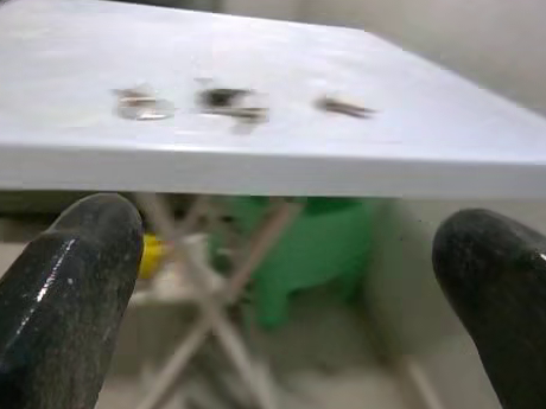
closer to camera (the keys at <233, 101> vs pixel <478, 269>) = pixel <478, 269>
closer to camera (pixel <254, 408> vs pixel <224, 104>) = pixel <224, 104>
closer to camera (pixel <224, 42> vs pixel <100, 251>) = pixel <100, 251>
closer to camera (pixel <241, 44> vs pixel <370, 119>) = pixel <370, 119>
